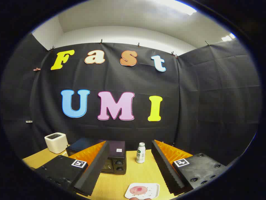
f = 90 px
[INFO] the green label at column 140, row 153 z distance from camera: 50 cm.
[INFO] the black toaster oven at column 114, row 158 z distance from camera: 33 cm.
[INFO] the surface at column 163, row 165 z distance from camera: 7 cm.
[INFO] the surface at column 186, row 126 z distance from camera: 92 cm.
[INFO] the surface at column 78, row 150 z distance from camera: 34 cm.
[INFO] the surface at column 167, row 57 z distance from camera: 115 cm.
